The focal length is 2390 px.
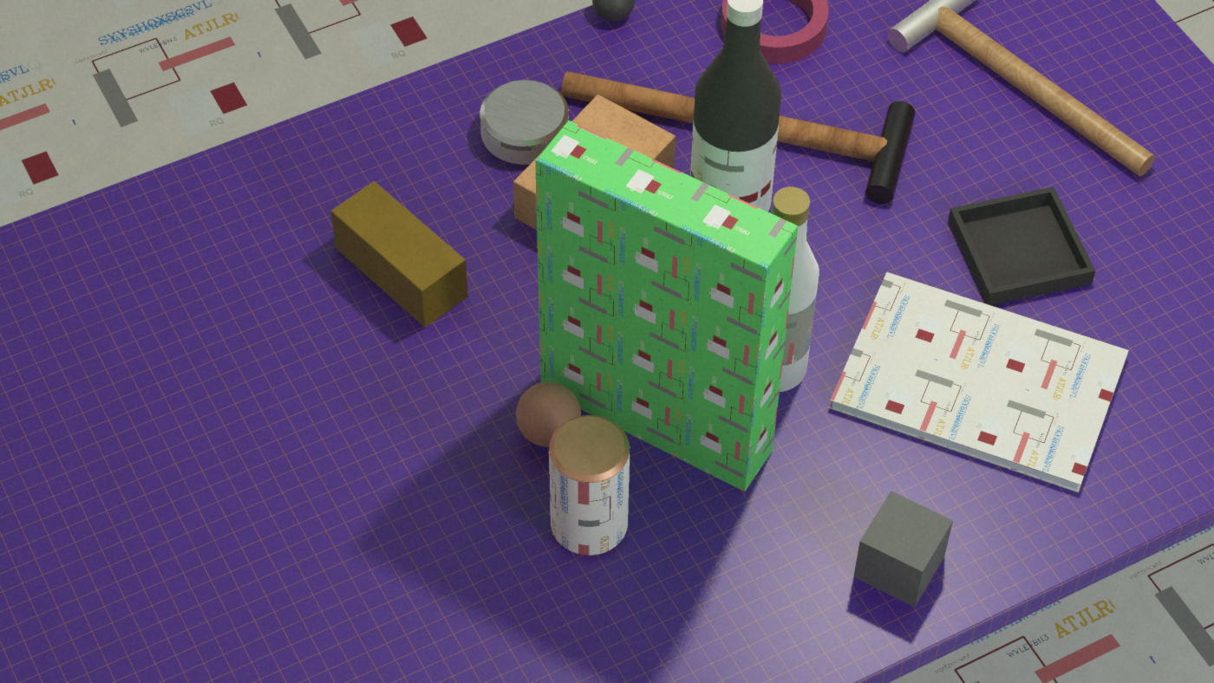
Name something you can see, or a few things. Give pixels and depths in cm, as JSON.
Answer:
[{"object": "can", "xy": [589, 484], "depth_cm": 194.2}, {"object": "cube", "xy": [903, 549], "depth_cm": 197.4}]

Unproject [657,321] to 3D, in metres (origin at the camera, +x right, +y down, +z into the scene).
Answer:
(0.041, -0.017, 1.955)

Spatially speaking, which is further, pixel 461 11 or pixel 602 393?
pixel 461 11

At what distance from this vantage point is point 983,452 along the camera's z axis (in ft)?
6.856

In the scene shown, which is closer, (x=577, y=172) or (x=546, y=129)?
(x=577, y=172)

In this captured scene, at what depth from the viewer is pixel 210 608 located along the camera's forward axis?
6.568ft

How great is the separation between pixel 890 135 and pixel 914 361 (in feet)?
0.841

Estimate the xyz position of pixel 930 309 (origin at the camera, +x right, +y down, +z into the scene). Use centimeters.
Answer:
(29.4, -2.9, 217.8)

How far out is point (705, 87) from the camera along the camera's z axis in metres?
2.082

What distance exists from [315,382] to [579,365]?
24.7 centimetres

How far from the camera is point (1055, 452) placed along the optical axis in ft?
6.845

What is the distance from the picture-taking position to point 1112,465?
2.094m

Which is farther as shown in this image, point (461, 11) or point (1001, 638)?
point (461, 11)

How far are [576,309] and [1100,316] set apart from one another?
1.675 ft

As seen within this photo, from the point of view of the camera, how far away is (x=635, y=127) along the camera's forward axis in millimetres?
2251

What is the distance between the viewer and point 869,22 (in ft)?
7.901

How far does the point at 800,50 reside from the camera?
93.19 inches

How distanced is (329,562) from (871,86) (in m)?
0.740
